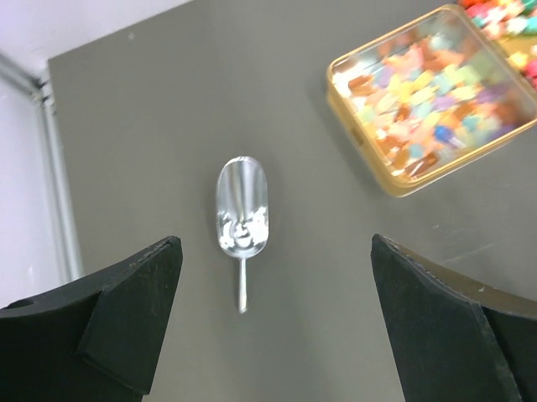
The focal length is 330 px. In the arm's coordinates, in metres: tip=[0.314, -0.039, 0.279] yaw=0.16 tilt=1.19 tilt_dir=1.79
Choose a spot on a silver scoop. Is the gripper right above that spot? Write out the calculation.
Silver scoop: at (241, 186)
Spot straight below the gripper: (306, 283)
Offset right in the image ≈ -0.070 m
Offset up in the image ≈ 0.107 m
Image right, in the arm's axes = (cos(yaw), sin(yaw)) = (cos(0.16), sin(0.16)) = (0.987, 0.159)
Image up, in the arm's axes = (-sin(yaw), cos(yaw)) = (-0.159, 0.987)
Move = offset right * image right + offset up * image up = -0.070 * (0.987, 0.159) + 0.107 * (-0.159, 0.987) = (-0.086, 0.094) m
Goal = tip + move = (0.314, -0.039) + (-0.086, 0.094) = (0.228, 0.055) m
Length of the move = sqrt((-0.086)^2 + 0.094^2) = 0.127 m
Lined up (within 0.02 m)? 0.127 >= 0.02, so no
